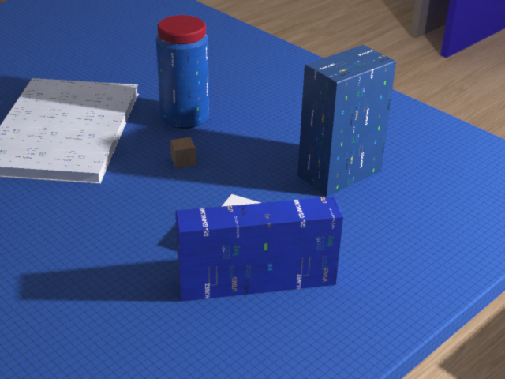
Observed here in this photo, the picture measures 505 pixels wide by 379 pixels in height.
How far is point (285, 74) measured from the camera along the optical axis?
4.155 ft

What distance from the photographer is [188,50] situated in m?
1.051

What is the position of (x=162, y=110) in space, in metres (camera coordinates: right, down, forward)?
(-0.127, -0.111, 1.121)

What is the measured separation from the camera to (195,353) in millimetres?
780

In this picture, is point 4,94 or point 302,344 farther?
point 4,94

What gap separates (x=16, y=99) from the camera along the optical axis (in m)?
1.185

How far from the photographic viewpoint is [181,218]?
31.59 inches

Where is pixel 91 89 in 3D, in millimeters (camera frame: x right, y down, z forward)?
(-238, -148, 1180)

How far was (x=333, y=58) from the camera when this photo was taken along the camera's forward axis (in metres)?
0.956

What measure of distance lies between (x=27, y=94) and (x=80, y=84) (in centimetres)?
8.0

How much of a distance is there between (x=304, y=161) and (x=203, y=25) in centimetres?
23.1

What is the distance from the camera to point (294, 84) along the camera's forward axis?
1241mm

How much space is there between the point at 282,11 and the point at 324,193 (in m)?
2.972

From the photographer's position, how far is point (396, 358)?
780mm

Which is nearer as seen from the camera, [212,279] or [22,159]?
[212,279]

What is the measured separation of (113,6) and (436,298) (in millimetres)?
898

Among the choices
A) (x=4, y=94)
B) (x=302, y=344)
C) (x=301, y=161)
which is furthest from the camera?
(x=4, y=94)
